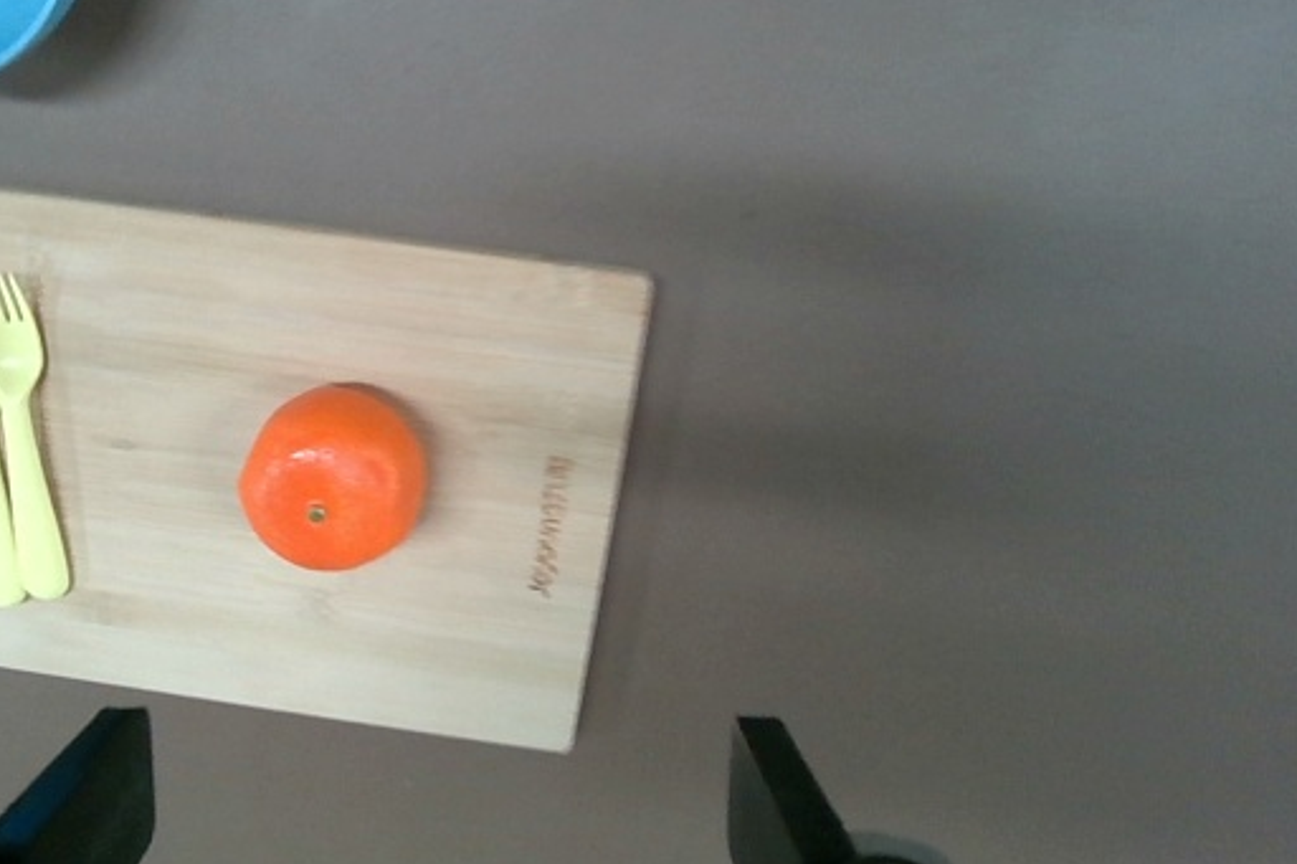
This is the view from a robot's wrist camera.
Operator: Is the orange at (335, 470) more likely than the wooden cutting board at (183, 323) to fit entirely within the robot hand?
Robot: Yes.
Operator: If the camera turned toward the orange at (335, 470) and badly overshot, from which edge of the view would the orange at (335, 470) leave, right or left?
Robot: Right.
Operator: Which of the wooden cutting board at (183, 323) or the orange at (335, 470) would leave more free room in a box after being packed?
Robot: The orange.
